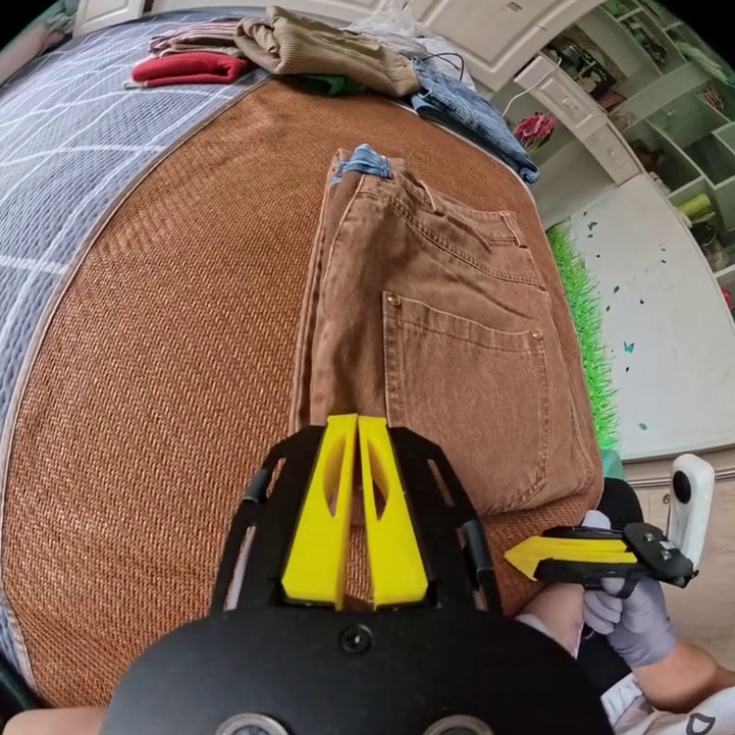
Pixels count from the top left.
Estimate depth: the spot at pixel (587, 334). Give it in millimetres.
approximately 2508 millimetres

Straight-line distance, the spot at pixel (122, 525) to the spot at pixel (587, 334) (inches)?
approximately 137.9 inches

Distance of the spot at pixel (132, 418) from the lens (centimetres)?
approximately 31.5 centimetres

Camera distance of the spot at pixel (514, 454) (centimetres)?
approximately 46.5 centimetres

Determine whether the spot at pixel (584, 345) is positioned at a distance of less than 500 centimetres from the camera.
yep

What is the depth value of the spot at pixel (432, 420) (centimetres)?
approximately 43.2 centimetres

